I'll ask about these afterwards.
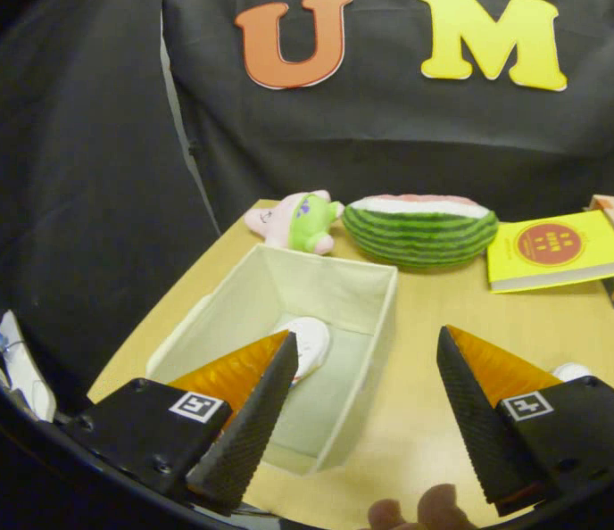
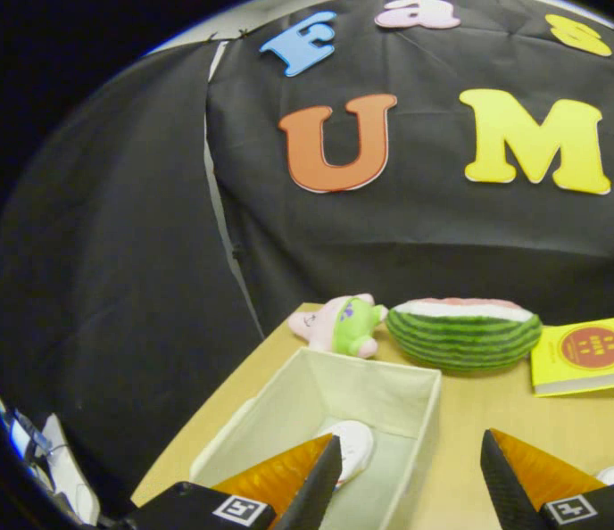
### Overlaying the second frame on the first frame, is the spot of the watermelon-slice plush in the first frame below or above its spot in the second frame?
Above.

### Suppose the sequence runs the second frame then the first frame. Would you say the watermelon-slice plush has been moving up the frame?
Yes.

